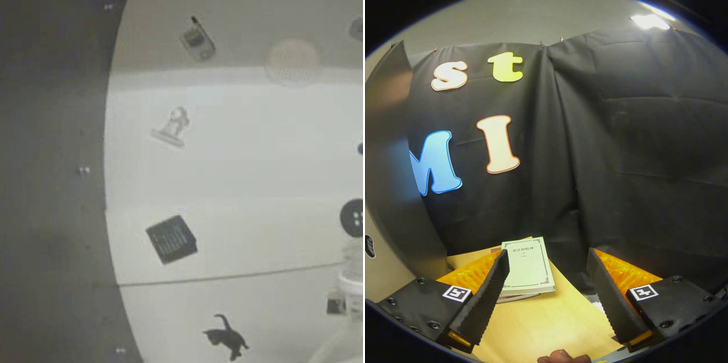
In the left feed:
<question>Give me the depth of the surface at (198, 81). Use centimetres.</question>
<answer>Approximately 34.8 cm</answer>
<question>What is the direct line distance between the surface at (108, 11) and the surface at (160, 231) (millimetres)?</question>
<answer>Approximately 240 mm</answer>
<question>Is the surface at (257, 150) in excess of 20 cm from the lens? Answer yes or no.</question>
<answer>Yes</answer>
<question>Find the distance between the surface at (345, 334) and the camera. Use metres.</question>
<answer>Approximately 0.108 m</answer>
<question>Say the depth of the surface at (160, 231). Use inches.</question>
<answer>Approximately 13.2 in</answer>
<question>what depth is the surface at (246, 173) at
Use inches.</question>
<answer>Approximately 13.0 in</answer>
